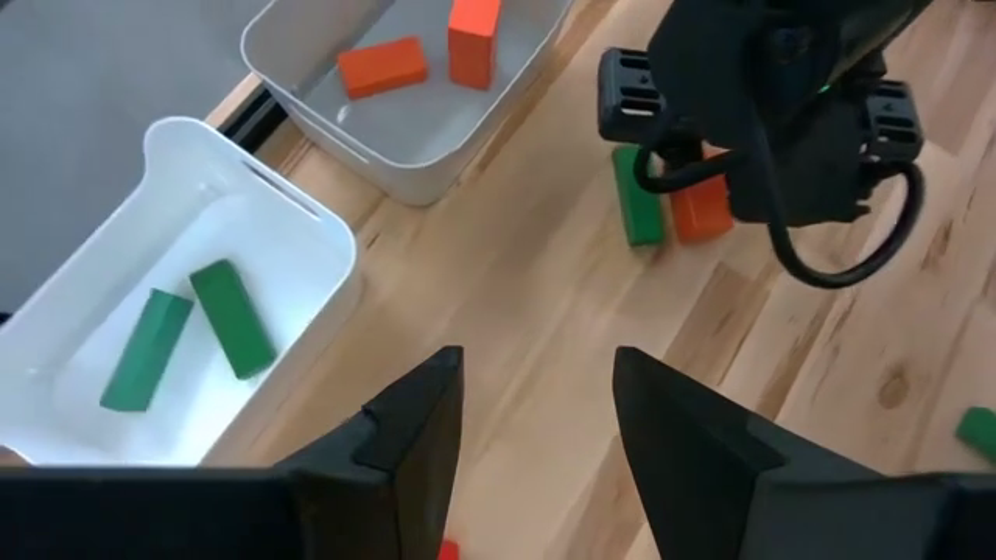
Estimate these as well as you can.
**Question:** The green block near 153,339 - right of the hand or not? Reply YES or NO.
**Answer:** NO

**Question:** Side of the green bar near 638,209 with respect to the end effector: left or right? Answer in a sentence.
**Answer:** For the green bar near 638,209, it's right.

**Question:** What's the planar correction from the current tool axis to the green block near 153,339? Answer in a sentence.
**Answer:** Move the gripper 22.1 centimetres left and 8.0 centimetres down.

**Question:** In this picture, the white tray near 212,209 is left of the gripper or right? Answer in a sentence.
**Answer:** It's left for the white tray near 212,209.

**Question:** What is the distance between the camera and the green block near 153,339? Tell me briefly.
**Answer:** Maybe 30.2 centimetres.

